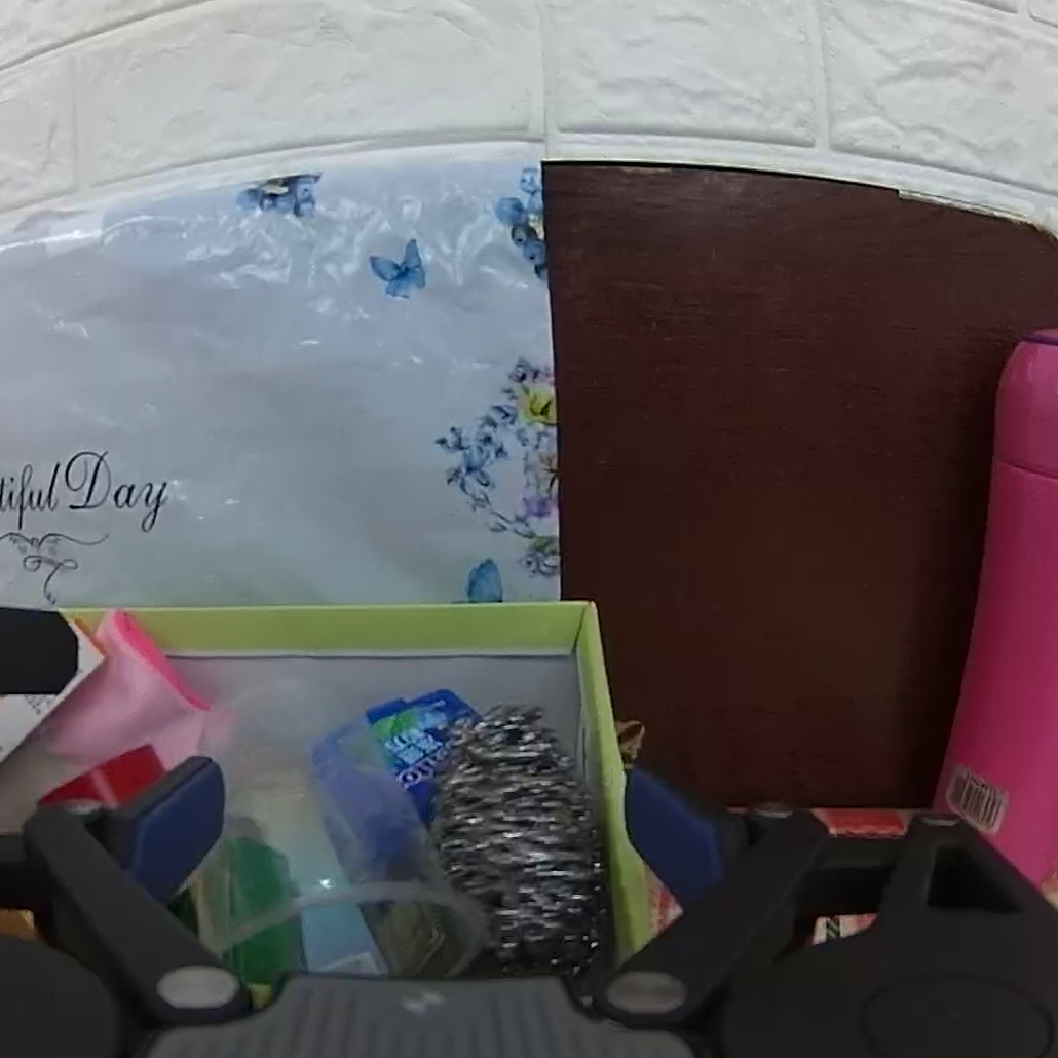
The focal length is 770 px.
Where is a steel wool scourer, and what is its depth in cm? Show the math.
Location: (518, 832)
Opposite edges: (434, 859), (599, 826)
Apparent size = sqrt((599 - 434)^2 + (859 - 826)^2) = 168 px
True size ≈ 4.0 cm
Depth = focal length * true size / apparent size = 770 * 4.0 / 168 = 18.3 cm
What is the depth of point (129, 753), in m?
0.233
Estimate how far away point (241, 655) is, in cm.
28.0
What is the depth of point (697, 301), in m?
0.226
